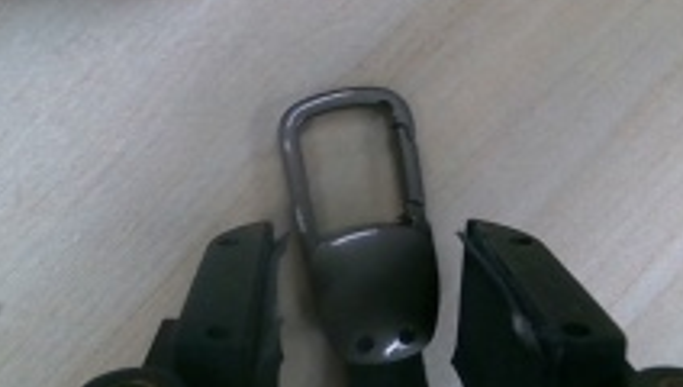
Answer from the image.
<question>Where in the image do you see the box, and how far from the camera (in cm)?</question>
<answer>I can't find the box in this picture.</answer>
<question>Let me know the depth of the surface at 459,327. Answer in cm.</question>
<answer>9.7 cm.</answer>
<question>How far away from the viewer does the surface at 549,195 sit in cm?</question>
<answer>12.3 cm.</answer>
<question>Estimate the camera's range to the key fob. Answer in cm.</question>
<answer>9.2 cm.</answer>
